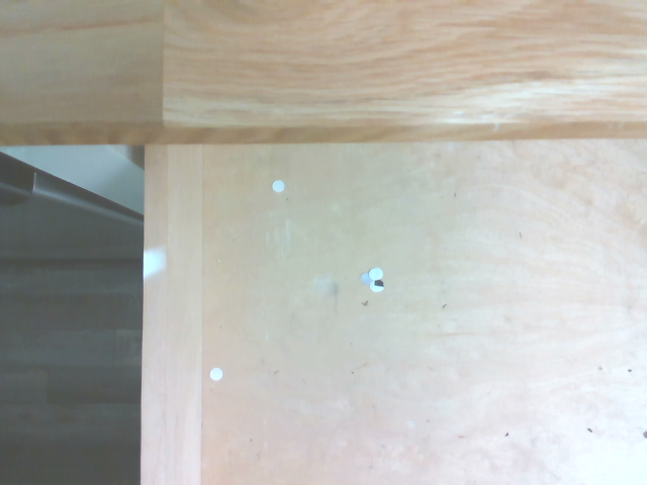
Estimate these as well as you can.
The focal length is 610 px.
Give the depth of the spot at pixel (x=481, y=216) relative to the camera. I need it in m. 0.400 meters
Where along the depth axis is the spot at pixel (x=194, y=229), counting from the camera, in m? 0.390 meters
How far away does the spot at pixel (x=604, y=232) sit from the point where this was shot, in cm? 39.9 centimeters
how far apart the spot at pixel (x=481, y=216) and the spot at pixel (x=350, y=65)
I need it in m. 0.208 meters
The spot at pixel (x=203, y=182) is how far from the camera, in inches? 15.8 inches
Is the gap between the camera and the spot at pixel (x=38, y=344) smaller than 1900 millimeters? Yes
